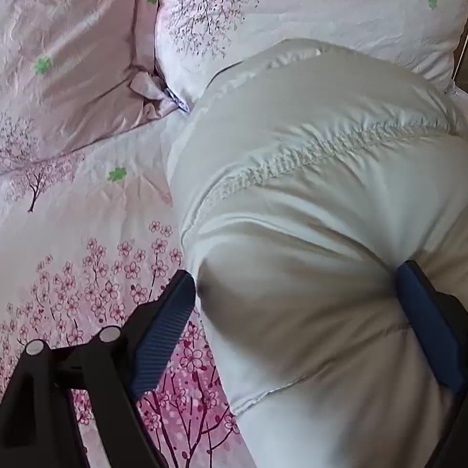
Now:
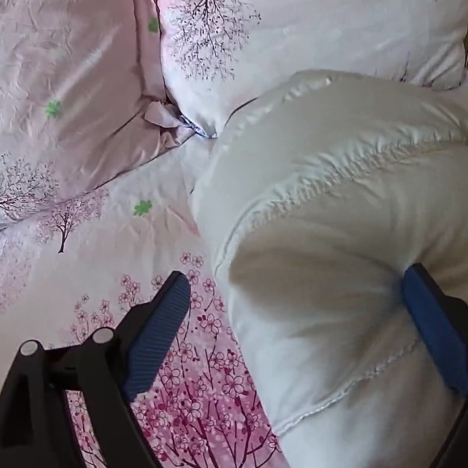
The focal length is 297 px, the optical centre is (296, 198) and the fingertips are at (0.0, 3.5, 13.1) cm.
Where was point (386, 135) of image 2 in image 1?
[373, 114]
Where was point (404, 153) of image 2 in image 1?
[390, 134]
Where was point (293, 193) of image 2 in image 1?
[272, 162]
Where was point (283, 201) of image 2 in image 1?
[260, 169]
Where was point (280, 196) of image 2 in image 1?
[258, 163]
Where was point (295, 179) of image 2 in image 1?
[274, 148]
